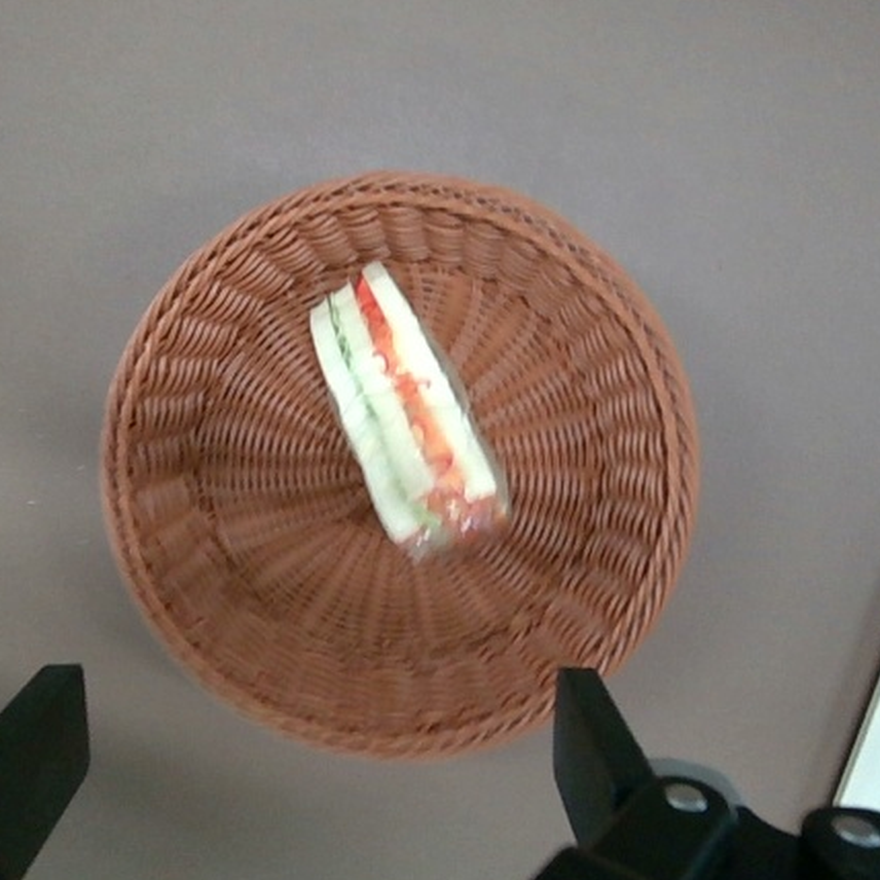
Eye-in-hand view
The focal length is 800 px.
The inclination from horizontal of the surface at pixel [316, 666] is 50 degrees.
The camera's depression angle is 81 degrees.
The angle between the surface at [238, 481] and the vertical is 86 degrees.
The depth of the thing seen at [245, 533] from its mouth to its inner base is 5 cm.
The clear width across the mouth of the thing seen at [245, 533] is 27 cm.
